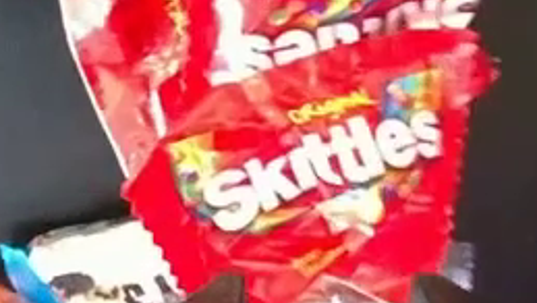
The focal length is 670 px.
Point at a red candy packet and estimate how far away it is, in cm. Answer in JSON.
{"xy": [291, 191], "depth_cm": 14.7}
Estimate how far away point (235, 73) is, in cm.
14.2
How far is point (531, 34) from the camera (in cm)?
16.8
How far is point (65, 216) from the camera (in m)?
0.173
